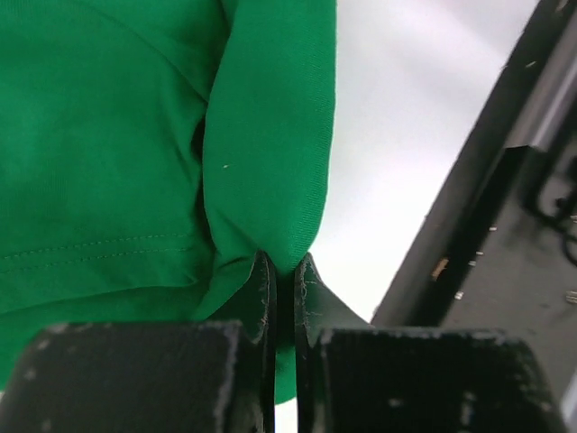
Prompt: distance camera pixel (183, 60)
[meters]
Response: Approximately 0.148 m

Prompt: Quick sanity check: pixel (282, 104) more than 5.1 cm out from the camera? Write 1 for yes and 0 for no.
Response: 1

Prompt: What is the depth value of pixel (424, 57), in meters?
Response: Approximately 0.186 m

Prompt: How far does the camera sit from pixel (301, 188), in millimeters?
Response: Approximately 121 mm

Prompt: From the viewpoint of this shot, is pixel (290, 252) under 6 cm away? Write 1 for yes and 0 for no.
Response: 0

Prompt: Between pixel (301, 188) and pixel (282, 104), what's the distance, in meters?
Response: Approximately 0.030 m

